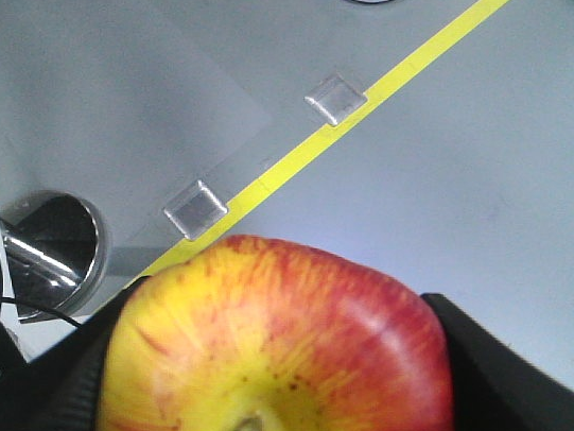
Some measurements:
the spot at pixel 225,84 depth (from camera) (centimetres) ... 137
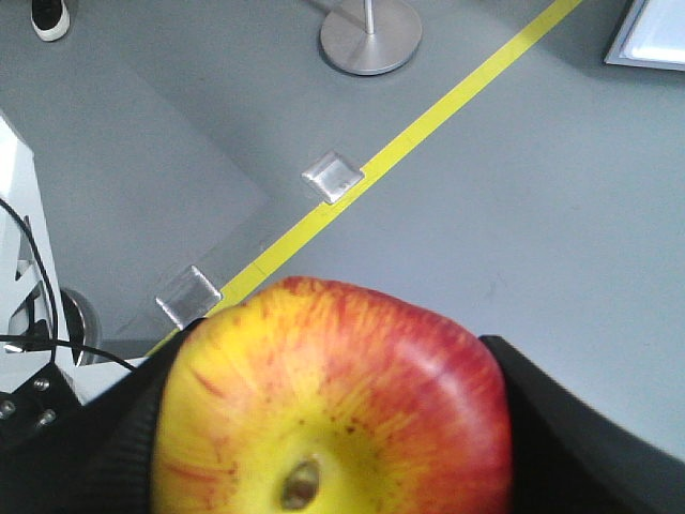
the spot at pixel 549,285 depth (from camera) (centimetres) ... 114
